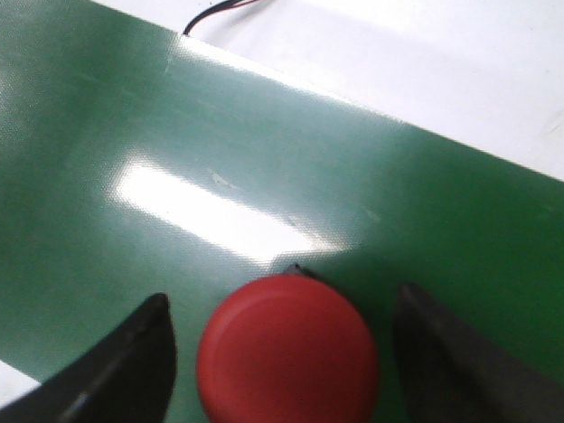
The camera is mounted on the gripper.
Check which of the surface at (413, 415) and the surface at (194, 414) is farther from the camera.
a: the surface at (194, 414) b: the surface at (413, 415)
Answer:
a: the surface at (194, 414)
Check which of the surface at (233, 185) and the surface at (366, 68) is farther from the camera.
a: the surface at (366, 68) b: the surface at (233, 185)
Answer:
a: the surface at (366, 68)
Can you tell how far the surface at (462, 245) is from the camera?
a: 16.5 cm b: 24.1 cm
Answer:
a: 16.5 cm
